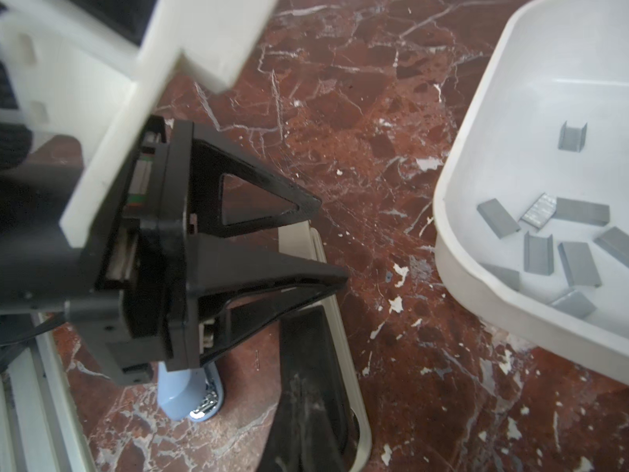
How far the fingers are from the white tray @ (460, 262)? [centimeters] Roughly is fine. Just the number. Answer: 9
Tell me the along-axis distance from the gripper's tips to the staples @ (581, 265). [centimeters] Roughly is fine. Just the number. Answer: 7
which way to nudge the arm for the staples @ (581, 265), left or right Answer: right
